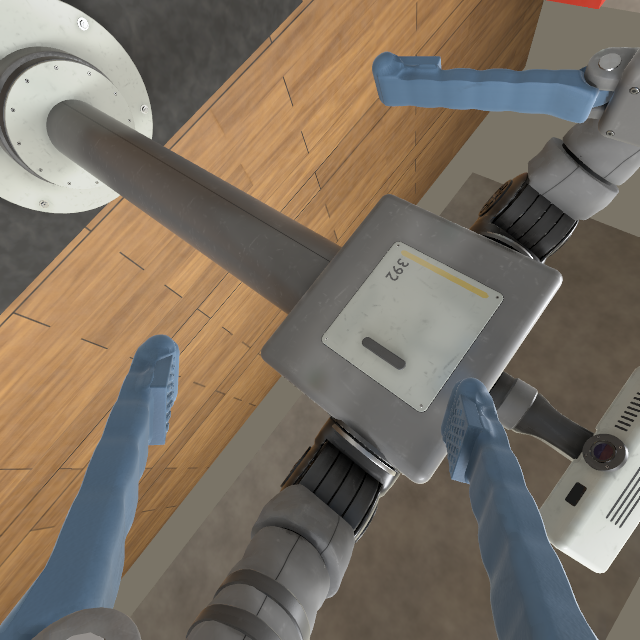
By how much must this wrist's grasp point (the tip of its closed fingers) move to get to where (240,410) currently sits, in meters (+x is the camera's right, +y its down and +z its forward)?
(-0.637, 0.696, 2.778)

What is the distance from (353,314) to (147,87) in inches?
45.96

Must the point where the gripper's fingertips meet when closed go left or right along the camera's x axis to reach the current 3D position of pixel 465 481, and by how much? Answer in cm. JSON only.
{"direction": "right", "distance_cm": 5.9}

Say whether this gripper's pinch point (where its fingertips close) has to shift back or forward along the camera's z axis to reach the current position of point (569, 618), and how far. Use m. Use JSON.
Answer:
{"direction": "back", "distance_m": 0.100}

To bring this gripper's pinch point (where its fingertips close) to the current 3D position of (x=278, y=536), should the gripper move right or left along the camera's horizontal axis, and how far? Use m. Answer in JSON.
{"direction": "left", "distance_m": 0.040}

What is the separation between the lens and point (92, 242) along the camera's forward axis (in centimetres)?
131.2

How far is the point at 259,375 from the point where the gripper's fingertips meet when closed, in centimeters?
277.9

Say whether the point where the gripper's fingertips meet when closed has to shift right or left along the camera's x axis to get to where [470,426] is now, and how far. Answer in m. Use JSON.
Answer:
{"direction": "right", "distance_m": 0.058}

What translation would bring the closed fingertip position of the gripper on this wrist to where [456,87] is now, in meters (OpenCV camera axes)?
(0.081, -0.167, 0.040)

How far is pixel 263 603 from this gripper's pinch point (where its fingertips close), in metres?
0.249

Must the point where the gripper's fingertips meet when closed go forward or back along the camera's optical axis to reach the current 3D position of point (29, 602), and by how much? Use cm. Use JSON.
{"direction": "back", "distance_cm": 11.2}

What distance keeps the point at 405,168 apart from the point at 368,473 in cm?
290.7

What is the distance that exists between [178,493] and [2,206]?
250.2cm

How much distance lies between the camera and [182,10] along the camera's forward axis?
113.6cm

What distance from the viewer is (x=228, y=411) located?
2.802 meters

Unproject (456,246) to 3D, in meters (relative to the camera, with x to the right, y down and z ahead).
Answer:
(0.183, -0.099, 0.493)

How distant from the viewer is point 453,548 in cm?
308.5

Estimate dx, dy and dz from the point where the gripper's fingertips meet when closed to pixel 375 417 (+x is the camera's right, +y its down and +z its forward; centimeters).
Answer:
(6.9, 8.6, 26.8)

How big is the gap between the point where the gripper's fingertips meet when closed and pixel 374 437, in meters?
0.290

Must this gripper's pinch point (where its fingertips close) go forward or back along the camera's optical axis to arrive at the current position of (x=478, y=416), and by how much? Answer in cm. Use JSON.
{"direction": "back", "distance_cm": 2.9}
